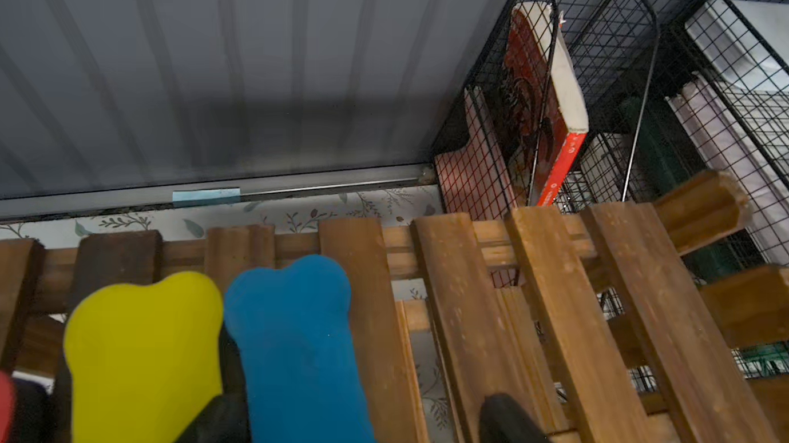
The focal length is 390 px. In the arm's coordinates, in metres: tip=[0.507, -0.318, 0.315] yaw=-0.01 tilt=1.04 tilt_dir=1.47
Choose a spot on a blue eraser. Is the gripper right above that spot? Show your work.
Blue eraser: pixel (310, 376)
Where the gripper would land: (355, 413)
Error right in the picture: about -0.011 m
Error up in the picture: about 0.008 m
Picture right, in the arm's axes = (cos(yaw), sin(yaw)) = (cos(-0.01), sin(-0.01)) = (1.000, -0.010)
Picture up, in the arm's axes = (-sin(yaw), cos(yaw)) = (0.010, 1.000)
Move = error right * picture right + error up * picture up = -0.011 * (1.000, -0.010) + 0.008 * (0.010, 1.000) = (-0.011, 0.008) m
New position = tip + move = (0.507, -0.318) + (-0.011, 0.008) = (0.496, -0.310) m
Distance to move = sqrt((-0.011)^2 + 0.008^2) = 0.014 m
Lined up (within 0.02 m)? 0.014 < 0.02, so yes
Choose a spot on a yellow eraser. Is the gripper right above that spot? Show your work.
Yellow eraser: pixel (141, 365)
Where the gripper would land: (355, 413)
Error right in the picture: about -0.055 m
Error up in the picture: about 0.010 m
Picture right, in the arm's axes = (cos(yaw), sin(yaw)) = (cos(-0.01), sin(-0.01)) = (1.000, -0.010)
Picture up, in the arm's axes = (-sin(yaw), cos(yaw)) = (0.010, 1.000)
Move = error right * picture right + error up * picture up = -0.055 * (1.000, -0.010) + 0.010 * (0.010, 1.000) = (-0.055, 0.011) m
New position = tip + move = (0.507, -0.318) + (-0.055, 0.011) = (0.452, -0.307) m
Distance to move = sqrt((-0.055)^2 + 0.011^2) = 0.056 m
Lined up (within 0.02 m)? 0.056 >= 0.02, so no
